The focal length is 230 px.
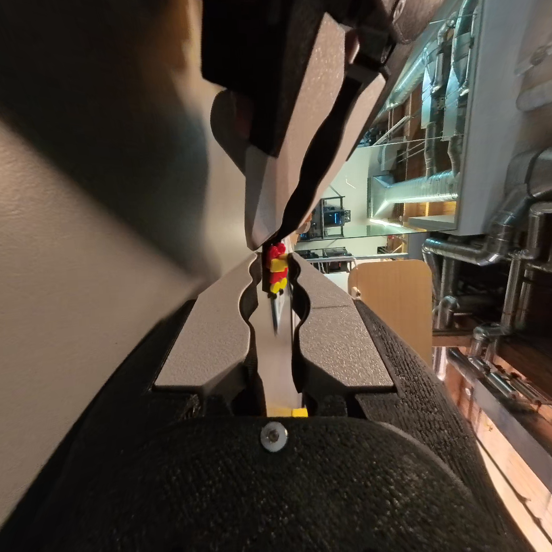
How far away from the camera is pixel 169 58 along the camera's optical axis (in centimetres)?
10.4

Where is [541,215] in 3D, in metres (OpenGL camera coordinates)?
(2.429, 0.552, -2.121)

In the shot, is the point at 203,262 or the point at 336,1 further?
the point at 203,262

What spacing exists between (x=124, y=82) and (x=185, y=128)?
0.039 meters

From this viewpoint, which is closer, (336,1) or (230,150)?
(336,1)

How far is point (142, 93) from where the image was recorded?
0.086 m

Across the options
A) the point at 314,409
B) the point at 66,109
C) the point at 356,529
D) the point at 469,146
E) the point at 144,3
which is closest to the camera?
the point at 356,529

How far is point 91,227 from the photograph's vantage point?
0.064 meters

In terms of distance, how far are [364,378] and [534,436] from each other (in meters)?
3.337

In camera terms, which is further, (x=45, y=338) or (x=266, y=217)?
(x=266, y=217)

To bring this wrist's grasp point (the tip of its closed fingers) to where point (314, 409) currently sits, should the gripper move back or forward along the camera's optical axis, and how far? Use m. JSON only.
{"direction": "forward", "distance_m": 0.254}

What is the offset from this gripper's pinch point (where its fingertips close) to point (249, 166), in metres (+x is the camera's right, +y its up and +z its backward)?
(-0.011, 0.035, 0.052)

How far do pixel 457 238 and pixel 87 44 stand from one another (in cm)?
397.0

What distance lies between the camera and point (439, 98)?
137.32 inches

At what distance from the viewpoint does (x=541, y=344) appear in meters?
2.506

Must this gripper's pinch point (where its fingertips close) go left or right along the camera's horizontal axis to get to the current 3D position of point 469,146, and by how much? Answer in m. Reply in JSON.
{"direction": "right", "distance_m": 2.005}

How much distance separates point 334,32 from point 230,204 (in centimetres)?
11.8

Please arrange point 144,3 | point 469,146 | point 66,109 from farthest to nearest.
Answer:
point 469,146, point 144,3, point 66,109

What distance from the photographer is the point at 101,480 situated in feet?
0.145

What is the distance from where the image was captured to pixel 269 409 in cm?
28.0

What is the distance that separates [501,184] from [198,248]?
3.461 m

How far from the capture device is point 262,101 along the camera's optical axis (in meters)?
0.078

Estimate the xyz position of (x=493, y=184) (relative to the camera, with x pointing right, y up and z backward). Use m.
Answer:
(2.291, 0.961, -2.439)

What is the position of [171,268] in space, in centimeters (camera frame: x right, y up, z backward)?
(-4.5, 0.3, -9.9)

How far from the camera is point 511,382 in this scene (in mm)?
2494

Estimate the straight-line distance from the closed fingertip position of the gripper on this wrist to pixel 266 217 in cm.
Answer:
3.8

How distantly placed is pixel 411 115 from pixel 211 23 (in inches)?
232.79
